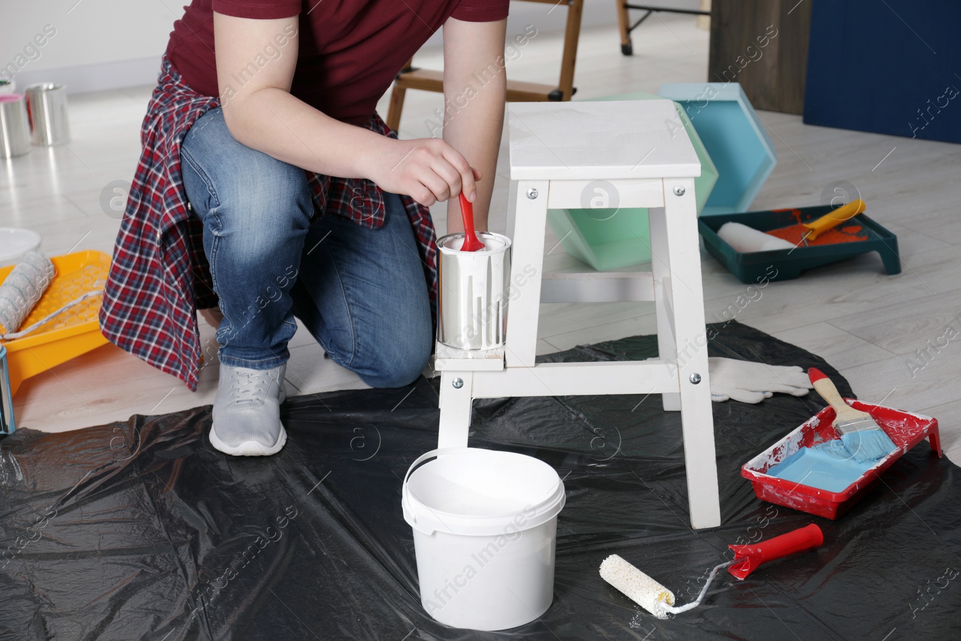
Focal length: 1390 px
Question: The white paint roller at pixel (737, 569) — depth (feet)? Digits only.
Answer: 5.8

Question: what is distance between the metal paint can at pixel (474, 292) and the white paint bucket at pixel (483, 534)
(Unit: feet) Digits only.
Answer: 1.1

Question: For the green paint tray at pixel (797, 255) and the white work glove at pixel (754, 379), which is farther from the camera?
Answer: green paint tray

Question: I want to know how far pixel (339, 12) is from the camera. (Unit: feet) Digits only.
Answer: 6.3

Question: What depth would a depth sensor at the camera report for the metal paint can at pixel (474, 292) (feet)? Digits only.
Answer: 5.8

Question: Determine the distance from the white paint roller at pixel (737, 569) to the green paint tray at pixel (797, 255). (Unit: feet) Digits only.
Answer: 3.3

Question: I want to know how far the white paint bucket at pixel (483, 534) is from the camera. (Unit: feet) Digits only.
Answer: 5.3

